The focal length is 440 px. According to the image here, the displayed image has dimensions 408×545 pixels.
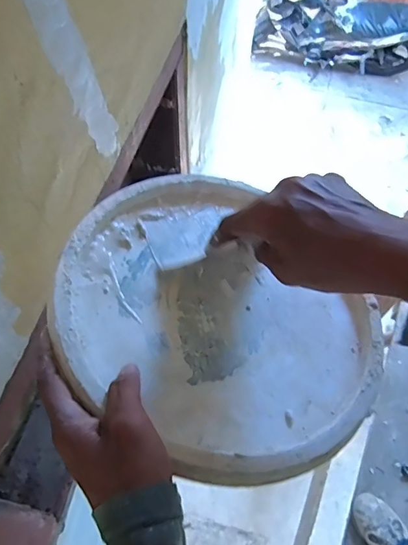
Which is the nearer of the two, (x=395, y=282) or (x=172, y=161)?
(x=395, y=282)

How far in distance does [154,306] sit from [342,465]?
2469 millimetres

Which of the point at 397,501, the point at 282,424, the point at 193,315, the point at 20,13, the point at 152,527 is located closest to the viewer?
the point at 152,527

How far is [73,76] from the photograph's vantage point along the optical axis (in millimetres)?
389

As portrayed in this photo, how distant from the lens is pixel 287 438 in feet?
1.14

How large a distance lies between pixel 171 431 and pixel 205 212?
0.738 feet

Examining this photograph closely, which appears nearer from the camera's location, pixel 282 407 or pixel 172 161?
pixel 282 407

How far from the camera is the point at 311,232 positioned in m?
0.29

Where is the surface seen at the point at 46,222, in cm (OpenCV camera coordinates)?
(-14.4, -4.6, 39.9)

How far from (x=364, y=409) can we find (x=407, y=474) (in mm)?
930

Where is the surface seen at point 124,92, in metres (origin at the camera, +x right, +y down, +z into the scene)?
(-0.092, -0.209, 0.501)

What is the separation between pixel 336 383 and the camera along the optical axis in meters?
0.38

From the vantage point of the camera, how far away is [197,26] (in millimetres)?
746

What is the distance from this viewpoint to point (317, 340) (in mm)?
407

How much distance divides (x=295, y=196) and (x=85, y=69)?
9.89 inches

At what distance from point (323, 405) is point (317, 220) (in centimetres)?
17.0

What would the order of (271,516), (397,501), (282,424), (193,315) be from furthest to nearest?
(271,516), (397,501), (193,315), (282,424)

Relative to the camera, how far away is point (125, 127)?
530mm

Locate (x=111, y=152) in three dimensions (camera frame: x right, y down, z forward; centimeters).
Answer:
(-10.8, -13.9, 50.2)

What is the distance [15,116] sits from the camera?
32.2cm

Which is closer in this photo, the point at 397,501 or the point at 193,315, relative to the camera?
the point at 193,315

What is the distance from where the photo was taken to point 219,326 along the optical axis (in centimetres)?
39.0

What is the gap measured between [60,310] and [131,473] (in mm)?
137
